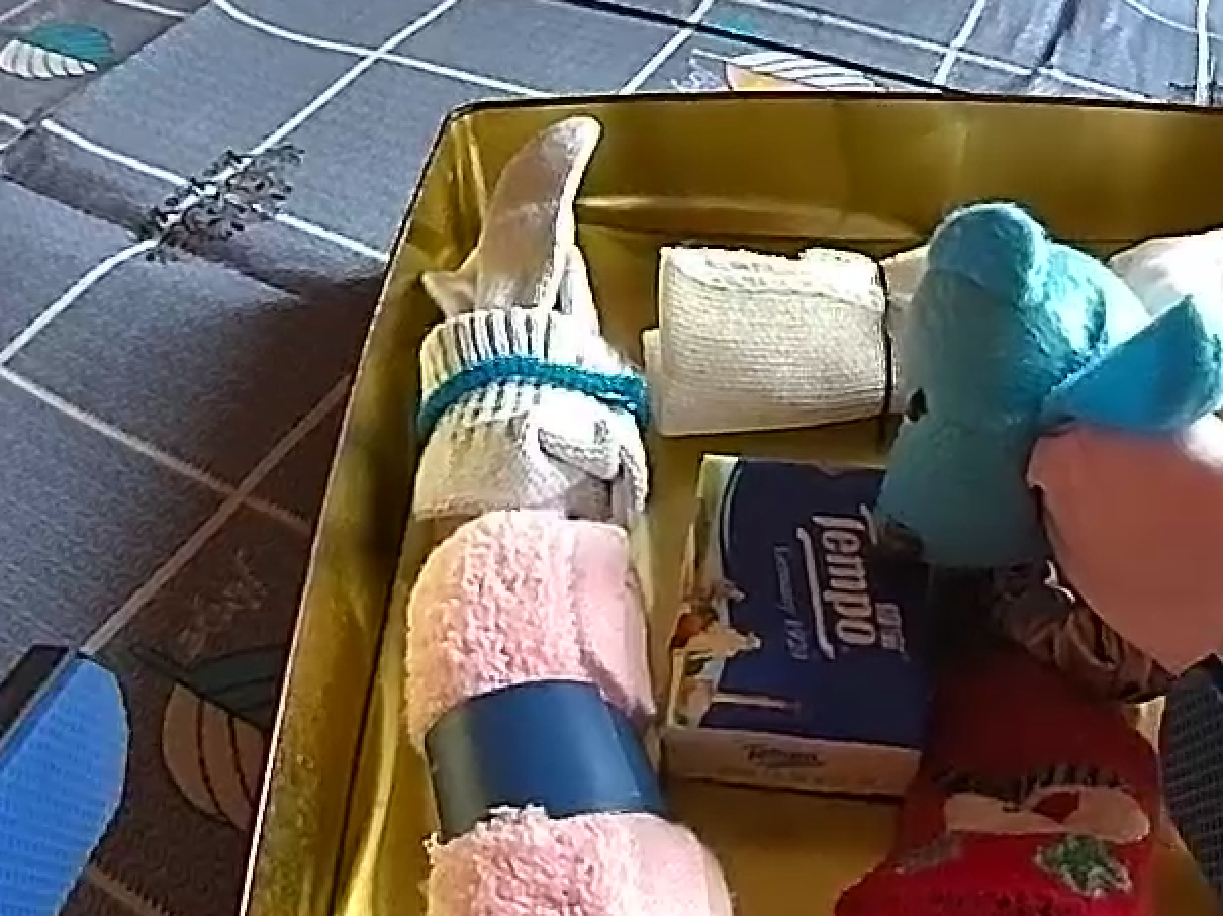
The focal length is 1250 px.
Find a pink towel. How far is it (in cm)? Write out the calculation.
Location: (522, 597)
Opposite edges: (407, 631), (640, 610)
Size in the image = √((640 - 407)² + (631 - 610)²) = 234 px
Physical size ≈ 4.7 cm
Distance = focal length · physical size / size in the image = 1250 · 4.7 / 234 = 25.1 cm
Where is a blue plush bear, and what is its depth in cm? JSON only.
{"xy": [1038, 342], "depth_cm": 23.8}
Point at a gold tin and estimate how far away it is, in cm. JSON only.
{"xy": [690, 168], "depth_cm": 38.7}
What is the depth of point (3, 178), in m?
0.426
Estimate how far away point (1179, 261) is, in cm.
30.0
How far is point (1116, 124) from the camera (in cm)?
36.9
